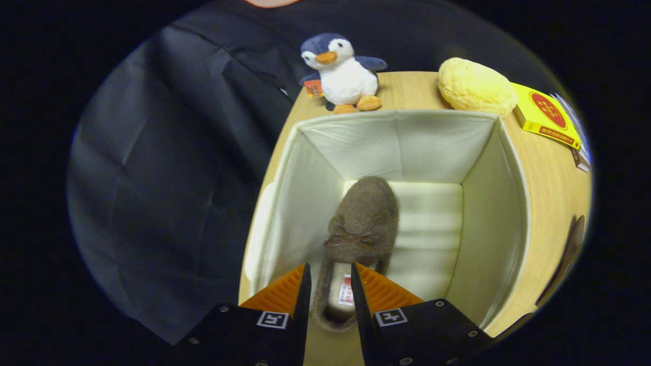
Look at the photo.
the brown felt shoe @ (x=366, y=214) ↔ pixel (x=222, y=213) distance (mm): 668
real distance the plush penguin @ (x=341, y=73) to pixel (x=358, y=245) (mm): 350
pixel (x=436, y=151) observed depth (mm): 163
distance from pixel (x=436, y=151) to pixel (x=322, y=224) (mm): 165
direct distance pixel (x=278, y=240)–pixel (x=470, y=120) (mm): 199
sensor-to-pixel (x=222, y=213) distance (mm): 662
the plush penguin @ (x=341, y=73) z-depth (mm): 299
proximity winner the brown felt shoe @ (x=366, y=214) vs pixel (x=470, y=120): pixel (x=470, y=120)
